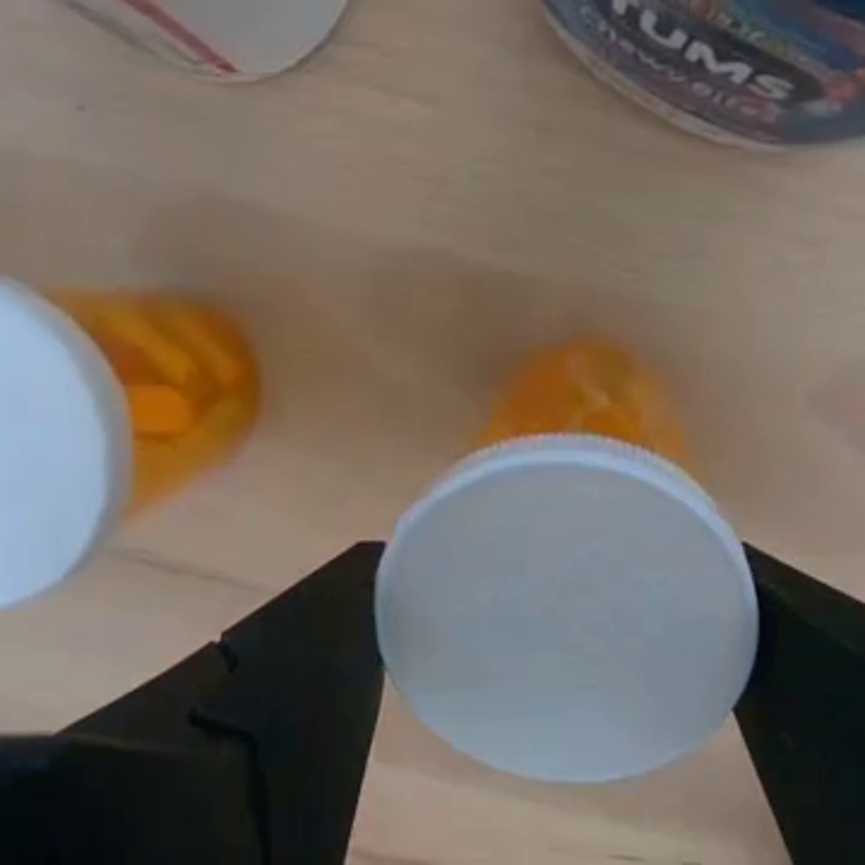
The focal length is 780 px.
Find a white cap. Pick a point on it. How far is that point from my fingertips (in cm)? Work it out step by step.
Where the fingertips would meet: pixel (559, 572), depth ≈ 10.9 cm
White cap: pixel (568, 599), depth ≈ 9.5 cm
Ahead = object depth - fingertip depth = 9.5 - 10.9 = -1.4 cm
Right of the fingertips ≈ 0.0 cm
Down from the fingertips ≈ 0.1 cm
Total distance = √(ahead² + right² + down²) = √((-1.4)² + 0.0² + 0.1²) = 1.4 cm
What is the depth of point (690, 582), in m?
0.092
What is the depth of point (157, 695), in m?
0.063
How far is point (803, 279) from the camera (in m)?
0.154
